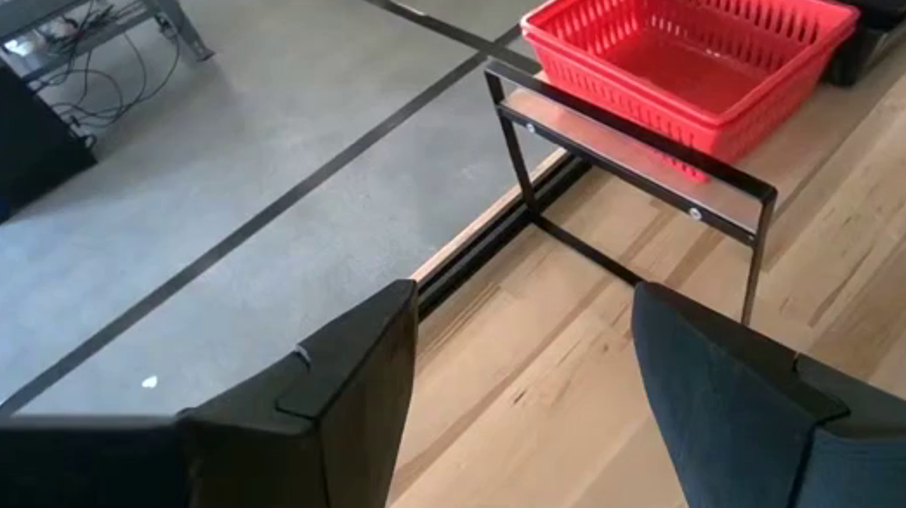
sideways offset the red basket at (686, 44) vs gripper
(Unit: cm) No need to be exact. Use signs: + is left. -14
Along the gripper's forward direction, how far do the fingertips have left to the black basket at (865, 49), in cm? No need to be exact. 25
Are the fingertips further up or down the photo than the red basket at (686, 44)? down
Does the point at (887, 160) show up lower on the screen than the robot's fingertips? no
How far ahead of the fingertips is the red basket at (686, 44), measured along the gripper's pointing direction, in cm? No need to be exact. 34
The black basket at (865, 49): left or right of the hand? right
